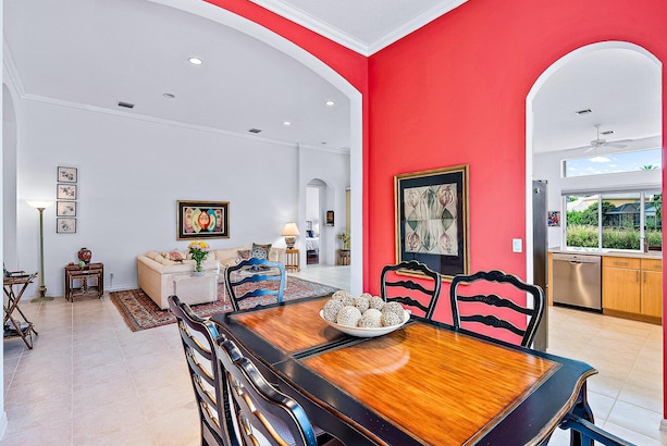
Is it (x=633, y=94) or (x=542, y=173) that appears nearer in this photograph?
(x=633, y=94)

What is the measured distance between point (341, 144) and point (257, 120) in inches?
103

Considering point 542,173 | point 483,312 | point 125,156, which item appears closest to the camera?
point 483,312

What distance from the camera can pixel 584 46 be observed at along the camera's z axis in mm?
2315

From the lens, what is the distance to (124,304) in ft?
17.5

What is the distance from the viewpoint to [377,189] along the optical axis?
150 inches

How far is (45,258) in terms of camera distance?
18.9 ft

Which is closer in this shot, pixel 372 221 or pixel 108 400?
pixel 108 400

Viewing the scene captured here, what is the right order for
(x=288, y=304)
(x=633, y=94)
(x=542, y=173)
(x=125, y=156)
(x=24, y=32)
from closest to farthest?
1. (x=288, y=304)
2. (x=24, y=32)
3. (x=633, y=94)
4. (x=125, y=156)
5. (x=542, y=173)

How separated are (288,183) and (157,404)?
22.3ft

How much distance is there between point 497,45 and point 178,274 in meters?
4.78

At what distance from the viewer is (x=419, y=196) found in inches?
131

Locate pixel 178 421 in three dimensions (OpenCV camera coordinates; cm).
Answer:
(-103, 132, 224)

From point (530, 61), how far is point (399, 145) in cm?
132

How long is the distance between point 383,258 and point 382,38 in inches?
93.7

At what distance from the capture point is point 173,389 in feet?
8.69

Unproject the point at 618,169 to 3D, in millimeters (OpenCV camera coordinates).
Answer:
(5901, -1116, 7018)

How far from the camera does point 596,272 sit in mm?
4828

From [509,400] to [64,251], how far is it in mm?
7242

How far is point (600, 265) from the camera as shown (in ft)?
15.9

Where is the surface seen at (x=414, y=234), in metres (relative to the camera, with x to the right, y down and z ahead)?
(0.81, 0.12, 3.41)

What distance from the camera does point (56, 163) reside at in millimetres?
5827

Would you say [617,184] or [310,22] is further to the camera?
[617,184]
